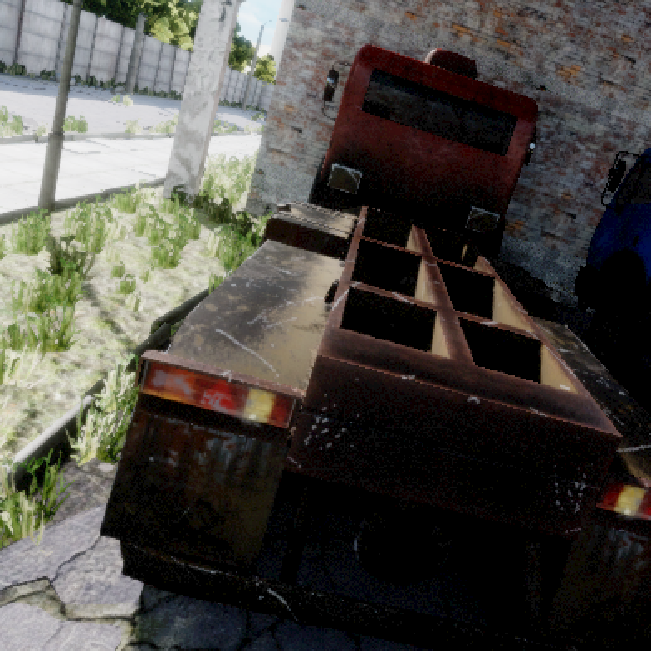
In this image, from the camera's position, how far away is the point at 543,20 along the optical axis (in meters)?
9.78

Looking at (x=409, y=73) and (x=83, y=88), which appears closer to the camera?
(x=409, y=73)

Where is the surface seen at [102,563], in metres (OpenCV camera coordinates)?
(-1.14, 1.22, 3.22)

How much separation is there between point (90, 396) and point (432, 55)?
21.0ft

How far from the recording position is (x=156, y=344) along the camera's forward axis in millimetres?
5436

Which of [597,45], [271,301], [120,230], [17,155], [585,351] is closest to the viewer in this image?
[271,301]

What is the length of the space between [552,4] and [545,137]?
2692 millimetres

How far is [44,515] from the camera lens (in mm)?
3364

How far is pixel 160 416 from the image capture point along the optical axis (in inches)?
98.2

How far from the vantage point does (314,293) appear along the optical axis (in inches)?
145

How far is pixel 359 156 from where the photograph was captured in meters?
7.59

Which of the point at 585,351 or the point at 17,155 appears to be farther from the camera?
the point at 17,155

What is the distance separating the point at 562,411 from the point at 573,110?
1036 centimetres

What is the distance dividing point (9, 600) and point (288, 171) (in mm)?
9807

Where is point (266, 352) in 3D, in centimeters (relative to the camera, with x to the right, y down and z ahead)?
(-27, 11, 281)

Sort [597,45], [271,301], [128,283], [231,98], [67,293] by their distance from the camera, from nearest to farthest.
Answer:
1. [271,301]
2. [67,293]
3. [128,283]
4. [597,45]
5. [231,98]

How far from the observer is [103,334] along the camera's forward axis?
5.53m

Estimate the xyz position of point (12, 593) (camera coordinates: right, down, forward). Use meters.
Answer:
(-1.47, 1.25, 3.03)

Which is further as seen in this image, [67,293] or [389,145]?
[389,145]

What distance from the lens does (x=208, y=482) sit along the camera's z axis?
2.57 metres

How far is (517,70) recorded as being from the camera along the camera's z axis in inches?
402

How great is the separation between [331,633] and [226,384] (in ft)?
5.43

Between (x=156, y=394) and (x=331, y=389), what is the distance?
0.74 meters
